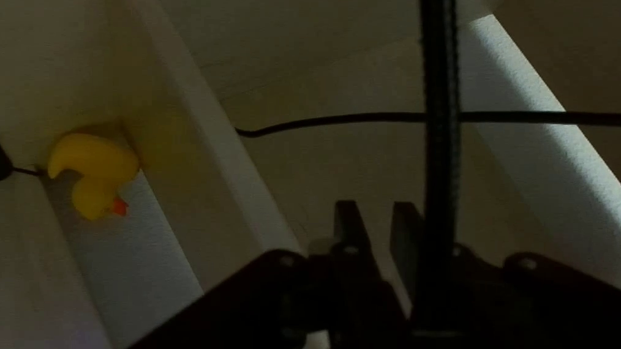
The camera is separated from point (475, 188) by 58.2 cm.
Along the camera's viewing axis, point (288, 45) is 45.3 cm out.
Taking depth into account, point (97, 45) and point (261, 217) are 18.6 cm apart.
Point (111, 193) is at a depth of 39.0 cm.
Along the camera's viewing axis, point (97, 45) is 30.8 cm out.
The distance from the camera to point (269, 139) exceeds that to point (261, 217) by 28.5 cm.
Point (2, 23) lies at roughly 25.4 cm from the camera.
Point (111, 193) lies at a distance from point (288, 45) of about 22.1 cm.
